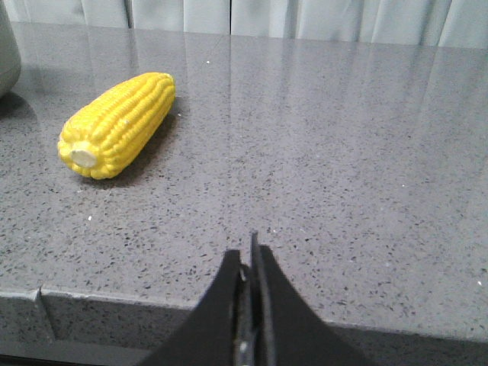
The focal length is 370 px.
- in-plane offset from the tool axis to the corn seen at [109, 131]: 0.094 meters to the left and 0.008 meters up.
- remaining gripper advance to the corn seen at [109, 131]: 0.151 meters.
